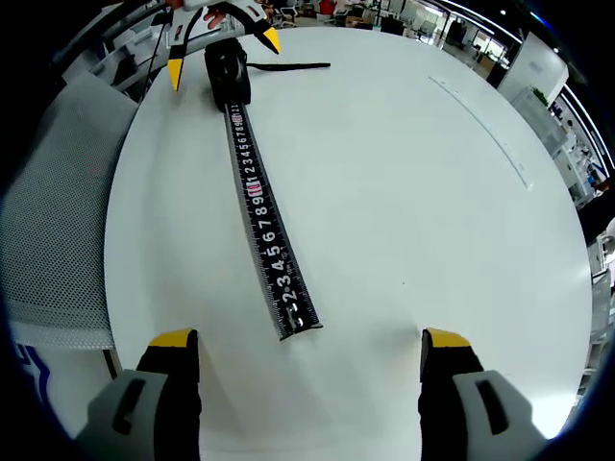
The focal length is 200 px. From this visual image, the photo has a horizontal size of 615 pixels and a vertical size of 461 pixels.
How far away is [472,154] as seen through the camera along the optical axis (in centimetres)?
18.4

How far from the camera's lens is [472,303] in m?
0.12

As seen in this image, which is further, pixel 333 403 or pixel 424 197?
pixel 424 197

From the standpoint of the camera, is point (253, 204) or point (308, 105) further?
point (308, 105)

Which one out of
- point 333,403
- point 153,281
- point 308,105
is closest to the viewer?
point 333,403

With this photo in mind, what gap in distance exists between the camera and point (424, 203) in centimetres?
15.3

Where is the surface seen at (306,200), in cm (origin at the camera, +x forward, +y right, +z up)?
(14.9, -0.3, 2.8)

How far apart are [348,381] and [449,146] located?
0.850 feet

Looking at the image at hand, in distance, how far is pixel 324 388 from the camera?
4.14 inches

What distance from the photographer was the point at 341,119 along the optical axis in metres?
0.18

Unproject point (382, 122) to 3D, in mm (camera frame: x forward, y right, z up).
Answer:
(187, 79, 126)

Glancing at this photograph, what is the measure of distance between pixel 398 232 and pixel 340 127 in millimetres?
118

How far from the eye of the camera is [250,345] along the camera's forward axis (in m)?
0.11

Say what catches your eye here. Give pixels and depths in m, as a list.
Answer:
- end hook (298, 321): 0.108 m

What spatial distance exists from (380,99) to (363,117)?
0.195 ft

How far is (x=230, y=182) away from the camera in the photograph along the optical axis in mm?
154

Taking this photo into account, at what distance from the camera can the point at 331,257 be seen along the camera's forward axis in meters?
0.14

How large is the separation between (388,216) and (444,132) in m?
0.17
